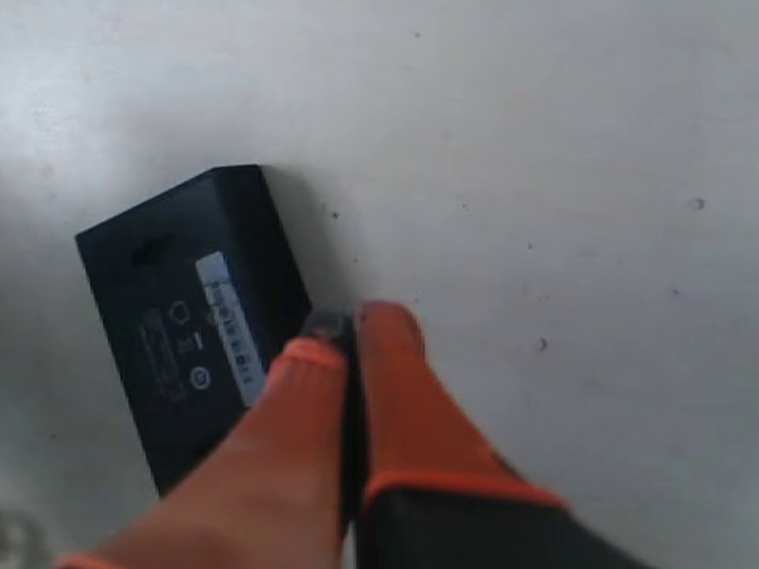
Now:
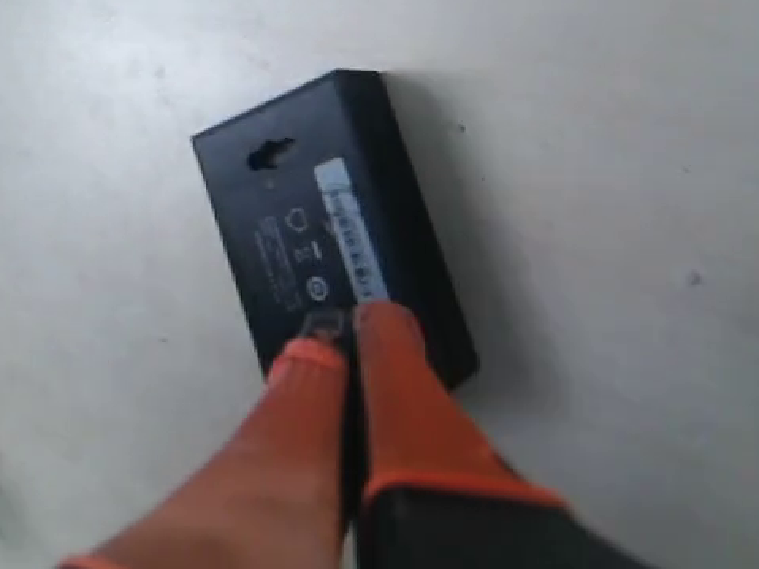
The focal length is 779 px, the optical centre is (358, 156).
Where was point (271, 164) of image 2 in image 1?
[153, 260]
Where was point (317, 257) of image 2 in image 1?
[199, 347]
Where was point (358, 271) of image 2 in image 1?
[239, 359]
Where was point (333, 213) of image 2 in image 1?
[214, 304]
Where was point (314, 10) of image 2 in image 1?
[194, 108]
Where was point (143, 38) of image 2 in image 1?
[28, 138]
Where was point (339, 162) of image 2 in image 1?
[219, 255]
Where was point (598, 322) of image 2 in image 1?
[465, 393]
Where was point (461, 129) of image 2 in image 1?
[335, 216]
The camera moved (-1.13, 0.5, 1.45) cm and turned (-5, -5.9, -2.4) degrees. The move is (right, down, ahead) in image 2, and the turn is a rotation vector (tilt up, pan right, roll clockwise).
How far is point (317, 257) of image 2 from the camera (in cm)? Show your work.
Same point in image 1: (199, 347)
Lens distortion: small
Without the rotation = (199, 347) rotated by (5, 5.9, 2.4) degrees = (277, 269)
Shift in x = 277 − 317 = -40 px
Pixels from centre = 277 − 358 = -81 px
Depth = (focal length × move right − pixels from centre × move ahead) / shift = (779 × (-1.13) − (-81) × 1.45) / (-40) = (-880.27 − (-117.45)) / (-40) = -762.82 / (-40) = 19.1 cm
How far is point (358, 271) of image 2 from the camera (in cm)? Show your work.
Same point in image 1: (239, 359)
Lens distortion: small
Without the rotation = (239, 359) rotated by (5, 5.9, 2.4) degrees = (315, 283)
Shift in x = 315 − 358 = -43 px
Pixels from centre = 315 − 358 = -43 px
Depth = (focal length × move right − pixels from centre × move ahead) / shift = (779 × (-1.13) − (-43) × 1.45) / (-43) = (-880.27 − (-62.35)) / (-43) = -817.92 / (-43) = 19.0 cm
